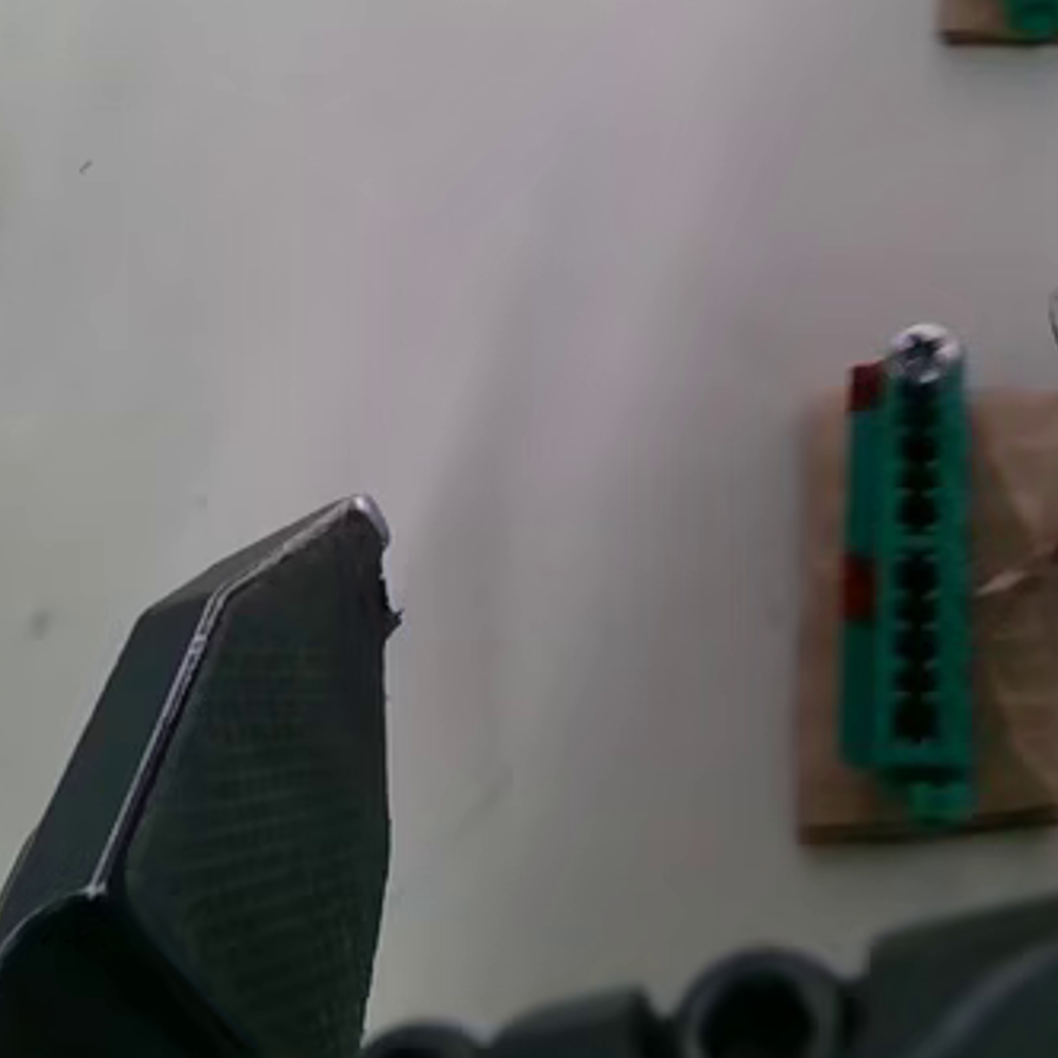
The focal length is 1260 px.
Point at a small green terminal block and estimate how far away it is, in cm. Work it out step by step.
Position in the image: (909, 712)
Edge pixels: (908, 329), (908, 811)
Size in pixels = 811 − 329 = 482 px
Actual size ≈ 4.9 cm
Distance = focal length × actual size ÷ size in pixels = 1260 × 4.9 ÷ 482 = 12.8 cm
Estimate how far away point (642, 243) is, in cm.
15.1
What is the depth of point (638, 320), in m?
0.146
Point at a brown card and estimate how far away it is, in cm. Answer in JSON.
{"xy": [1021, 434], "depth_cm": 13.0}
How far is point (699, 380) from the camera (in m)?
0.141
